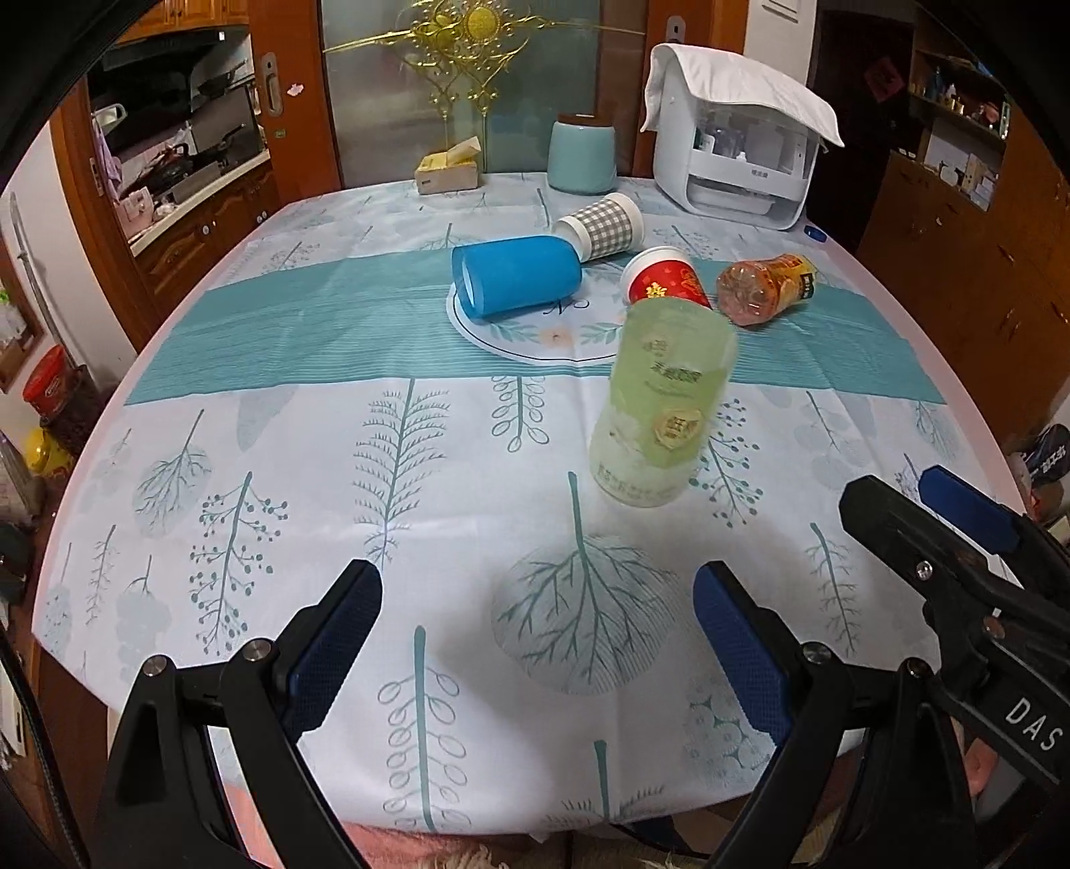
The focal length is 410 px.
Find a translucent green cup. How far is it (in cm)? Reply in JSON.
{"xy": [659, 400], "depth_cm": 17.3}
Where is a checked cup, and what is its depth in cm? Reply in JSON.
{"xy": [602, 223], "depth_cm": 37.2}
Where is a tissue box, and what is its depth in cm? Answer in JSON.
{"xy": [447, 171], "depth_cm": 54.3}
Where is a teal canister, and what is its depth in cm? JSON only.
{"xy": [581, 156], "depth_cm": 51.1}
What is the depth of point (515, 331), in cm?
33.3
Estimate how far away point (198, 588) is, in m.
0.19
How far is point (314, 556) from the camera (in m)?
0.21
